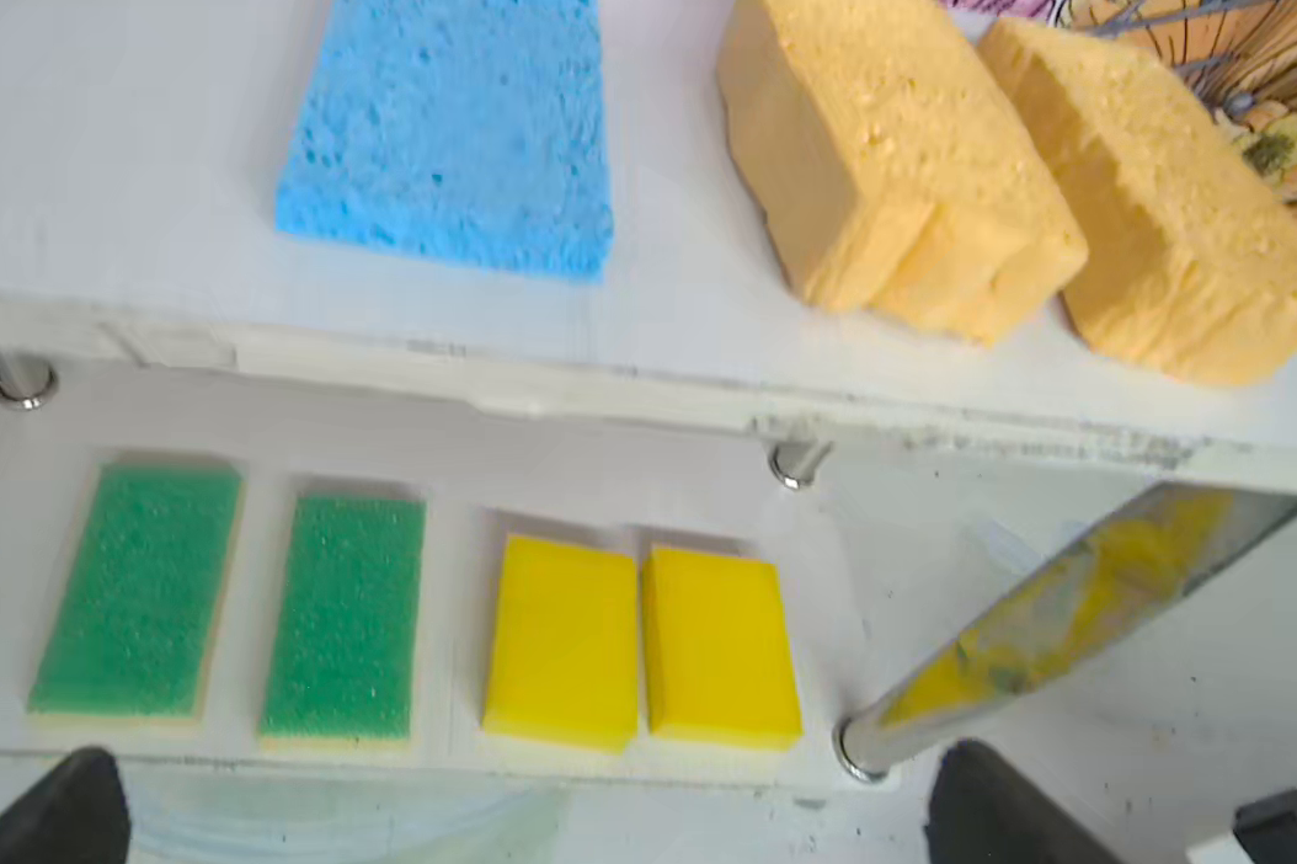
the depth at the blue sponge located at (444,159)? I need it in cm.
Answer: Approx. 19.1 cm
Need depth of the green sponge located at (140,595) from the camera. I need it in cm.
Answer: Approx. 38.8 cm
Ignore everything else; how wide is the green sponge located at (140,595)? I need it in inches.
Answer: Approx. 2.7 in
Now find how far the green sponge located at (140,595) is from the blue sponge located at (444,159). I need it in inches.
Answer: Approx. 11.7 in
